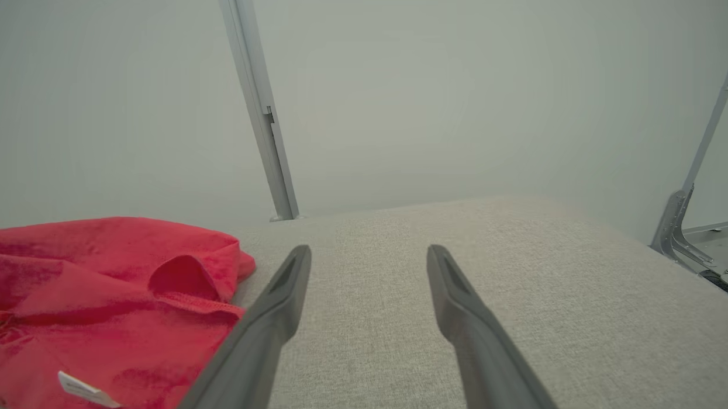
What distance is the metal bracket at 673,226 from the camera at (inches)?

29.4

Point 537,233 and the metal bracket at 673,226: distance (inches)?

29.9

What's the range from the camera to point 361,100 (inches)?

24.8

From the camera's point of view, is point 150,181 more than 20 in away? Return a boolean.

True

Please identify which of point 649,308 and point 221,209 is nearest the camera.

point 649,308

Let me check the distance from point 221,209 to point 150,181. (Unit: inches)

6.8

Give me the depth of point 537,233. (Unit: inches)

13.1

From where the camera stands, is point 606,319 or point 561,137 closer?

point 606,319

